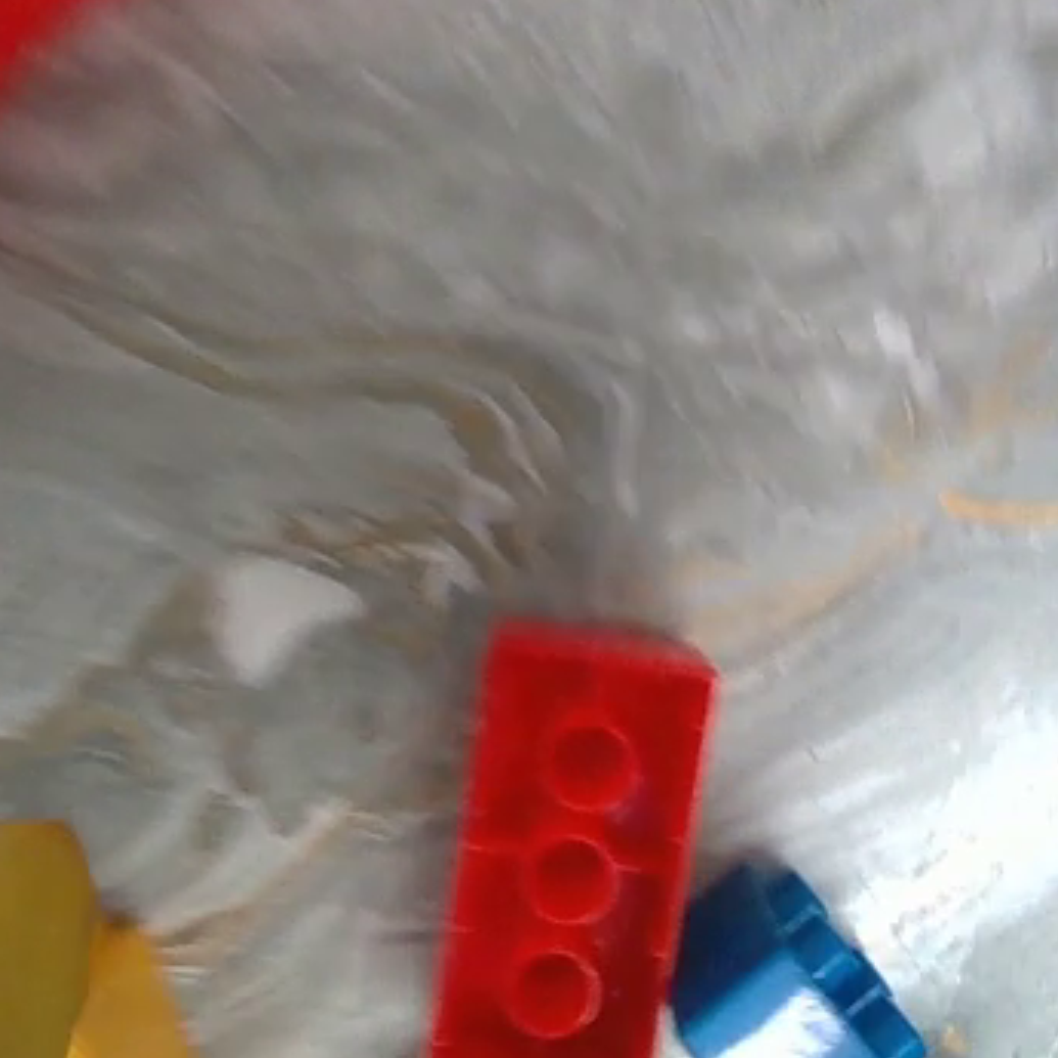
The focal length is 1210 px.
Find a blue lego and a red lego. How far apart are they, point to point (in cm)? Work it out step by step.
Blue lego: pixel (783, 1013), depth ≈ 15.8 cm
Red lego: pixel (565, 909), depth ≈ 16.3 cm
Difference in the image plane ≈ 3.1 cm
Depth difference = 16.3 − 15.8 = 0.5 cm
Distance = √(difference in the image plane² + depth difference²) = √(3.1² + 0.5²) = 3.1 cm
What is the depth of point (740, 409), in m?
0.188
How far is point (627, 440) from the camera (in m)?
0.187
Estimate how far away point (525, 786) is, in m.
0.163
